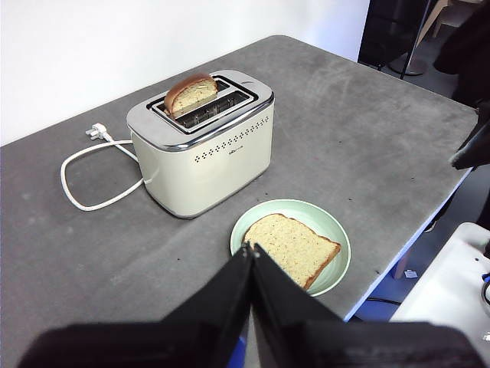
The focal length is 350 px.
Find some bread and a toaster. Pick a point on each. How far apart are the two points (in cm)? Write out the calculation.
Bread: at (302, 252), depth ~ 58.4 cm
Toaster: at (200, 156), depth ~ 54.4 cm
Gap across the image ~ 22.9 cm
Depth gap = 58.4 - 54.4 = 4.0 cm
Distance = sqrt(gap across the image**2 + depth gap**2) = sqrt(22.9**2 + 4.0**2) = 23.2 cm
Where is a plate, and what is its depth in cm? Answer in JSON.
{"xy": [315, 218], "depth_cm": 63.6}
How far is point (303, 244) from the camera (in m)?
0.595
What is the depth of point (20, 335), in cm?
49.8
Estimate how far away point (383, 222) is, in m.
0.646
